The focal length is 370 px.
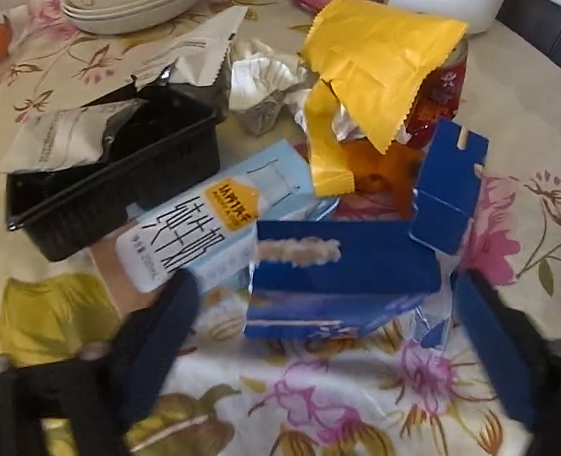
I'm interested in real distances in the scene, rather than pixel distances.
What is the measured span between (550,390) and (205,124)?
0.181 meters

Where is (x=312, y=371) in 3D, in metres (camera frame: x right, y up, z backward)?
(0.015, -0.075, -0.183)

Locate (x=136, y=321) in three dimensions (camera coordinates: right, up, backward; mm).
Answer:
(-38, -25, -92)

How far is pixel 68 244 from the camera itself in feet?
0.565

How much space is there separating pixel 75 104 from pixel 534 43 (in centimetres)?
63.9

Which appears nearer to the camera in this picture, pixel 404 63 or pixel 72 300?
pixel 404 63

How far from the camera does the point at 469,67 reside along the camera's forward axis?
0.318m

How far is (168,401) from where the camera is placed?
17.6cm

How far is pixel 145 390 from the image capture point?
0.081 meters

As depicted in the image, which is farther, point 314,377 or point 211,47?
point 211,47

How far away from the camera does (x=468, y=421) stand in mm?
169

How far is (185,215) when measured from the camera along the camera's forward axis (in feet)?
0.618

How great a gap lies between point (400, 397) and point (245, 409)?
8.1cm

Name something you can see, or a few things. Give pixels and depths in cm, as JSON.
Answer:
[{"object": "white milk carton", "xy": [203, 219], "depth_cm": 18.8}, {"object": "torn blue carton", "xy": [343, 279], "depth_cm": 13.7}, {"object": "black plastic tray", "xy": [112, 176], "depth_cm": 16.8}, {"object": "yellow wrapper", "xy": [379, 68], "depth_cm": 18.0}]

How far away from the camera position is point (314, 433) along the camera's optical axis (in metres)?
0.170

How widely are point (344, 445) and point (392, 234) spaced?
11.4cm

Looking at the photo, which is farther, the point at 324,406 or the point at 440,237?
the point at 324,406

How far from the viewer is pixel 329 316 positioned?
0.506 ft
